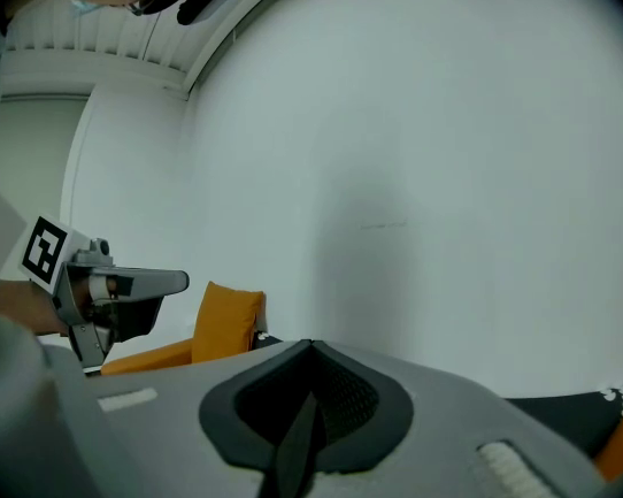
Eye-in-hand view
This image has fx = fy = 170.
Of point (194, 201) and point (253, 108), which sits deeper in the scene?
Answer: point (194, 201)
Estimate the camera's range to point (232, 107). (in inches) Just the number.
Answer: 29.1
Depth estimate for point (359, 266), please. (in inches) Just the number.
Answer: 14.8
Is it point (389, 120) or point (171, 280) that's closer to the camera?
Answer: point (171, 280)
